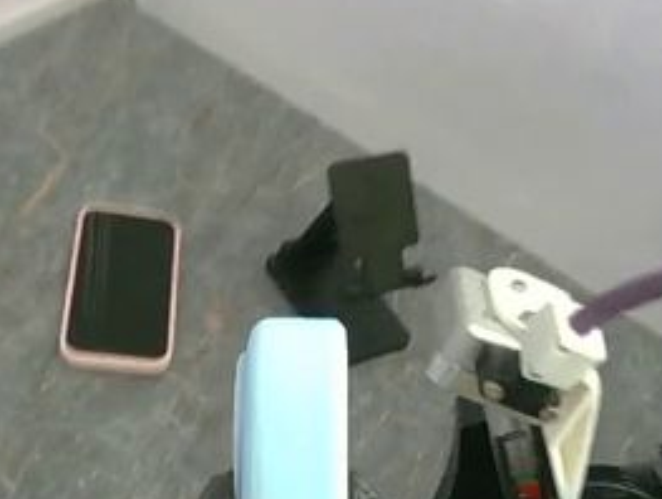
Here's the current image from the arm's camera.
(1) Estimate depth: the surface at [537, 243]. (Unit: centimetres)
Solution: 90.3 centimetres
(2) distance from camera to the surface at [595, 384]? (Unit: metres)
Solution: 0.289 metres
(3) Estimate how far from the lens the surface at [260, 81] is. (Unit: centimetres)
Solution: 95.1 centimetres
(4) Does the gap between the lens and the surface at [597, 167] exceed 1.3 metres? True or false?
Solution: false
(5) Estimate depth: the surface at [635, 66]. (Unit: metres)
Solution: 0.797 metres
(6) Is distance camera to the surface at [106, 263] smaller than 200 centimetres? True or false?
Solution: true
